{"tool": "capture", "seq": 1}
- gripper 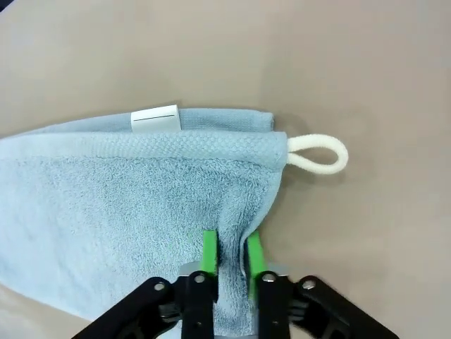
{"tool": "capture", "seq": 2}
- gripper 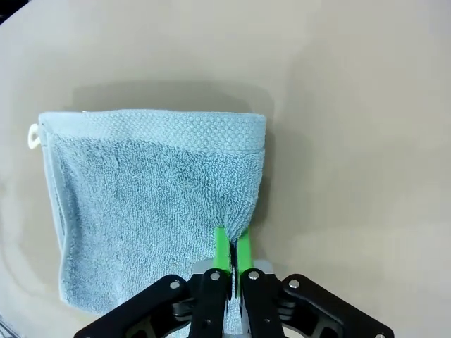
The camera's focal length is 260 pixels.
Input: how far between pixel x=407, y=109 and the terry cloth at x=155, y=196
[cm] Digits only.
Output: 16.5
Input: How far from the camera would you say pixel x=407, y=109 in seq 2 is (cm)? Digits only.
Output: 12.6
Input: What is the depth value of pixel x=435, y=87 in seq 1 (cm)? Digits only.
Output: 11.3
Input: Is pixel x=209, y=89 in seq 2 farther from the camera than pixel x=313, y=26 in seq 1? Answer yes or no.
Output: Yes.
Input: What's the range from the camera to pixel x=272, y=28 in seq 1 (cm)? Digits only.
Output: 12.4
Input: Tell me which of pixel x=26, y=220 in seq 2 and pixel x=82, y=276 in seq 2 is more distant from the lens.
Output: pixel x=26, y=220 in seq 2
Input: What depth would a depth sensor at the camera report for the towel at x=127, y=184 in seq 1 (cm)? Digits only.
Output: 14.3
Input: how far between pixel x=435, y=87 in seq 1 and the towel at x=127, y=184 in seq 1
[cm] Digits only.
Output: 19.9
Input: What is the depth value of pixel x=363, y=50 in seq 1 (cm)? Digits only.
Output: 11.8
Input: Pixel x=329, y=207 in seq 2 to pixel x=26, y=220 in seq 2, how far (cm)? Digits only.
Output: 32.4
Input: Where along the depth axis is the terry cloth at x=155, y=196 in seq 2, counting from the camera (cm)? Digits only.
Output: 15.1
